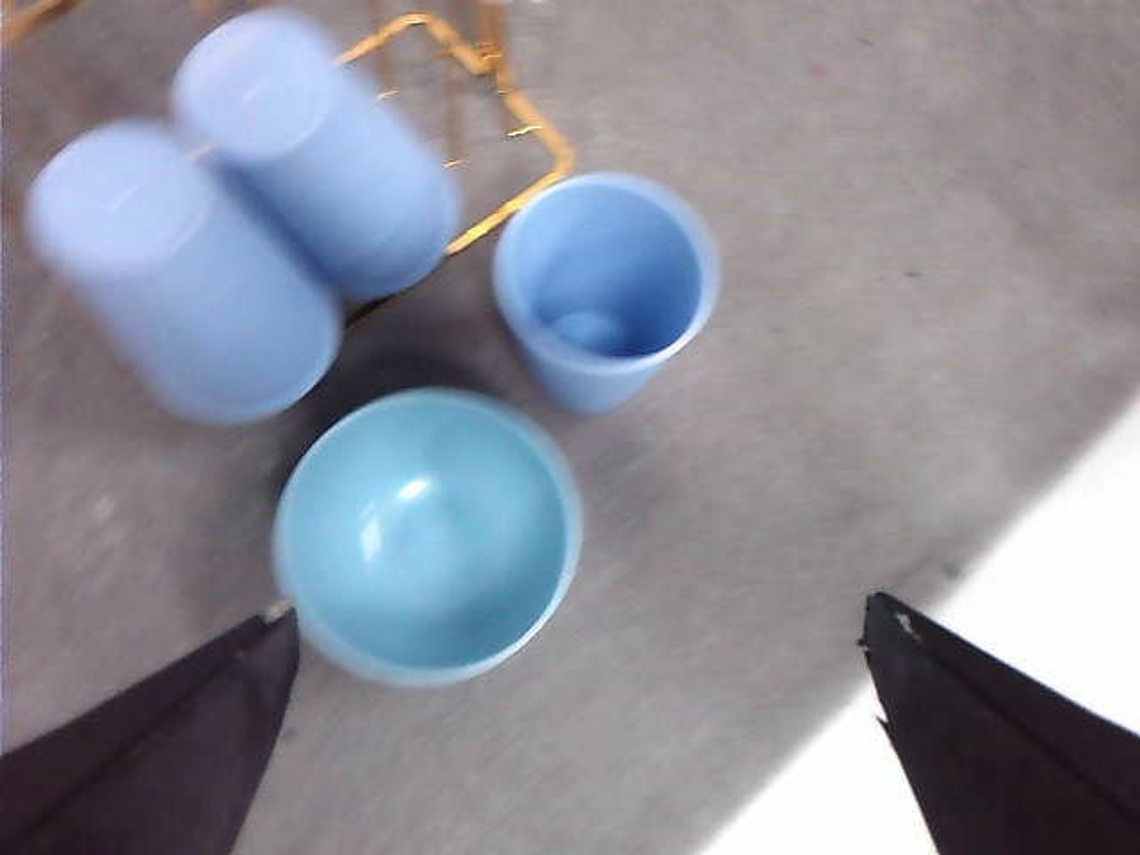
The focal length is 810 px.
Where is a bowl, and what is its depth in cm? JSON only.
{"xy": [430, 524], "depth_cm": 37.7}
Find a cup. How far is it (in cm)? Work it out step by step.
Pixel: (223, 321)
Edges: (55, 156), (297, 398)
Span in pixels = √((297 − 55)² + (398 − 156)²) = 342 px
True span ≈ 12.4 cm
Distance = focal length × true span ÷ span in pixels = 810 × 12.4 ÷ 342 = 29.4 cm
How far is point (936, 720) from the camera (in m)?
0.100
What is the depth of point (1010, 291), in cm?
44.5
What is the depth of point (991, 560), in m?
0.403
